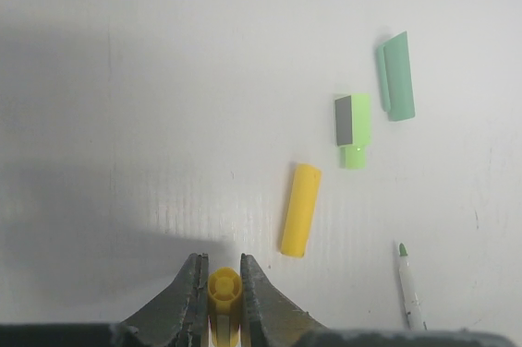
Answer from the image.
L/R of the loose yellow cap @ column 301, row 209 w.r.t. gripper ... right
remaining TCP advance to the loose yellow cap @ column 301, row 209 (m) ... 0.023
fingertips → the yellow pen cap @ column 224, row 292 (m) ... 0.037
